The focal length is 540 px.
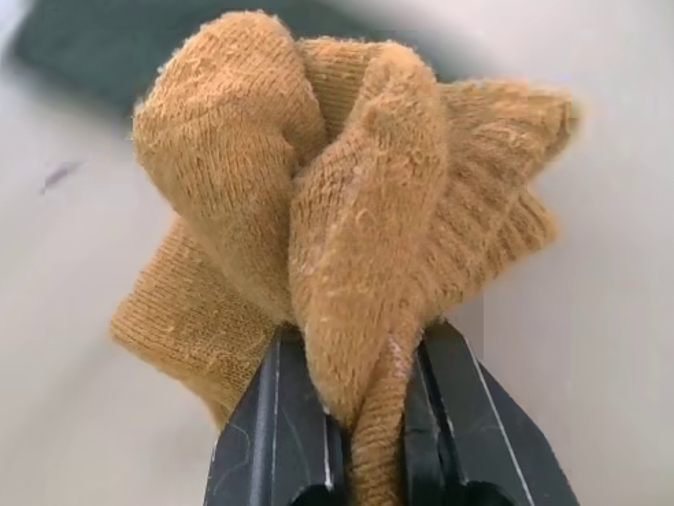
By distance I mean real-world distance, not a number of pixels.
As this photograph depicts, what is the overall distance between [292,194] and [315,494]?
0.042m

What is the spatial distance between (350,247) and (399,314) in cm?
1.1

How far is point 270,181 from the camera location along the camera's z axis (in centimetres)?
7.8

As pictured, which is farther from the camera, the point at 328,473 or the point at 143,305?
the point at 143,305

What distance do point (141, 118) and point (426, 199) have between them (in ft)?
0.140

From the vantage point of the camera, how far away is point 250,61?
0.083 meters

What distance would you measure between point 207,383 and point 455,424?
5.2 cm

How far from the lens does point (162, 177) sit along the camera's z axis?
0.254 feet

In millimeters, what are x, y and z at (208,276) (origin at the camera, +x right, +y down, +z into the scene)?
(-23, 4, 96)

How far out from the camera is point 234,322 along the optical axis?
9.5cm

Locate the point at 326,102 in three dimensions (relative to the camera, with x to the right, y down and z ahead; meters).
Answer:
(-0.002, -0.025, 0.091)

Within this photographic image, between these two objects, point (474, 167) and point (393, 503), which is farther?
point (474, 167)

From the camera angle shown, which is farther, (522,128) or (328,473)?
(522,128)

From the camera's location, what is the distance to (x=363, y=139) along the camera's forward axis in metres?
0.074

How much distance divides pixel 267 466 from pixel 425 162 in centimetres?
4.2

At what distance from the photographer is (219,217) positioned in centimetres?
7.7

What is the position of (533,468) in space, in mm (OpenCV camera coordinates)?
(21, 23, 59)

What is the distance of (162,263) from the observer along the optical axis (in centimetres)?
9.7

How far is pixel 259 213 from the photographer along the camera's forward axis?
0.253ft

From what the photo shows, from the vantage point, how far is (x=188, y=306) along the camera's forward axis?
9.6 centimetres
